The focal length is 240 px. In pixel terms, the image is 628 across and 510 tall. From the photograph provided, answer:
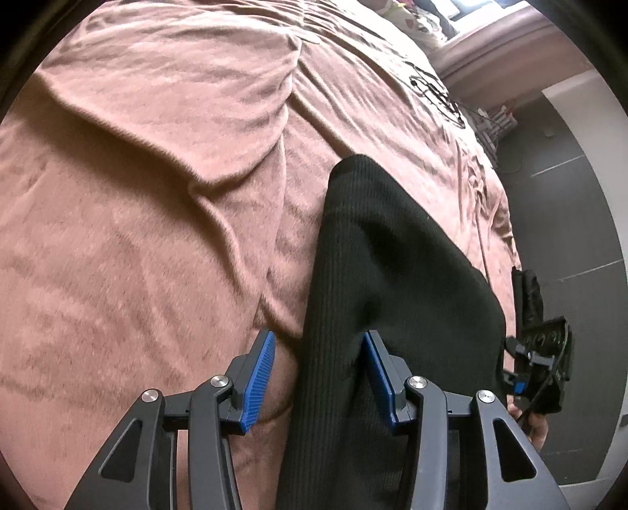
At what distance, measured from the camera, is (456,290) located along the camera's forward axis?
177mm

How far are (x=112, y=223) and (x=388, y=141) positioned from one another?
269 mm

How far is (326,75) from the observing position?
205 mm

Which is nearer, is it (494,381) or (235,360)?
(235,360)

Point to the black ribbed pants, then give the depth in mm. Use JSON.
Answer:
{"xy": [393, 266], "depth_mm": 152}

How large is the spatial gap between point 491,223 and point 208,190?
55.8 cm

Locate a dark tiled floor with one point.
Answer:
(581, 204)

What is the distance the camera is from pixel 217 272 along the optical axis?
108 mm

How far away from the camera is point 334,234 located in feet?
0.441

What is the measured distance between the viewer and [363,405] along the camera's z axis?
0.111 meters

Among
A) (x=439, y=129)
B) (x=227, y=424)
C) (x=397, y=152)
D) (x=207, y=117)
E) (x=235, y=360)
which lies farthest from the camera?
(x=439, y=129)

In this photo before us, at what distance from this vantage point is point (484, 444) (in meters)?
0.041

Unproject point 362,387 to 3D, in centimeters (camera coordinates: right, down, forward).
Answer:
(2.4, 6.1, 11.3)

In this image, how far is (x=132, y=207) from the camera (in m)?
0.088

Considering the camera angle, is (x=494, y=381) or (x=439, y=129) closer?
(x=494, y=381)

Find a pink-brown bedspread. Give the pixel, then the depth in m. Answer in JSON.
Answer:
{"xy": [137, 195], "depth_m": 0.090}

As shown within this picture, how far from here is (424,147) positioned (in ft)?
0.973

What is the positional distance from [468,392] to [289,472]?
17.3cm

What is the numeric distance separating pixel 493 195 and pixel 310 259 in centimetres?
56.2

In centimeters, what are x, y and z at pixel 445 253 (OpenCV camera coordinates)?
(10.4, -1.3, 17.1)
